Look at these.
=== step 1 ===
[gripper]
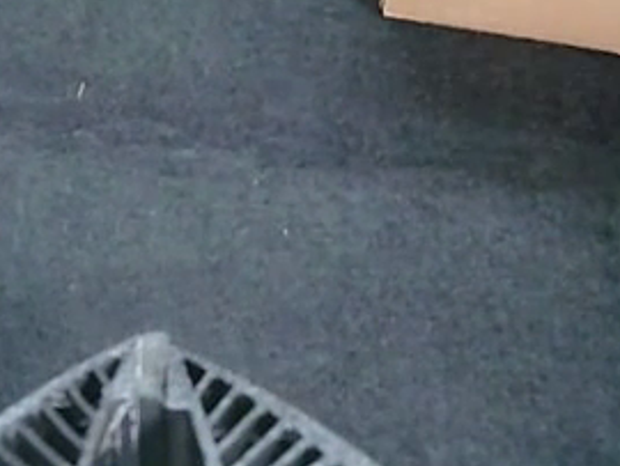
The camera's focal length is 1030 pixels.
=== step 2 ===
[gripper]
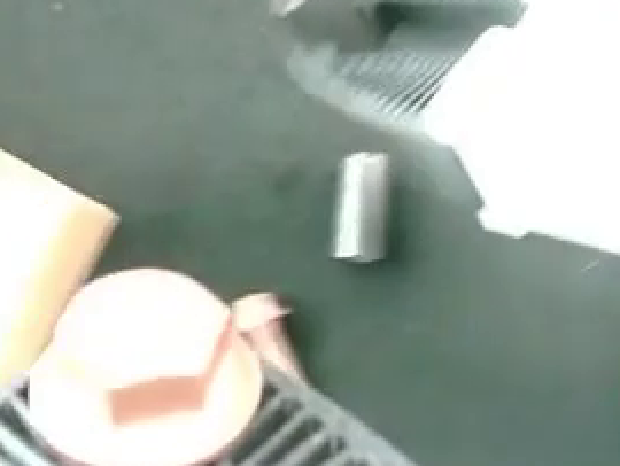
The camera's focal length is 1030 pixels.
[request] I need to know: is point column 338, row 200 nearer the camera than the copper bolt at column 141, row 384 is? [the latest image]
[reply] no
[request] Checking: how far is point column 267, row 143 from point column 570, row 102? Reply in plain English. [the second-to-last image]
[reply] Going straight from point column 267, row 143 to point column 570, row 102 covers 0.064 m.
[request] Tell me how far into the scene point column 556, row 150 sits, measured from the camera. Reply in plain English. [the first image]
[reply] The distance from the camera to point column 556, row 150 is 0.213 m.
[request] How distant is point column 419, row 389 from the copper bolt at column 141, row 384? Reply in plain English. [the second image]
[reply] The Euclidean distance from the copper bolt at column 141, row 384 to point column 419, row 389 measures 0.258 m.
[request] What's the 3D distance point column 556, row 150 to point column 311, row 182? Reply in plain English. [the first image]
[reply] From point column 556, row 150 to point column 311, row 182 it is 0.051 m.
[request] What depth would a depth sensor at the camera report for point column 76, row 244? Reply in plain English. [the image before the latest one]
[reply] From the look of it, point column 76, row 244 is 0.198 m from the camera.
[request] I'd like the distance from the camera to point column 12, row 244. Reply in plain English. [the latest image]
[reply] Point column 12, row 244 sits 0.401 m from the camera.
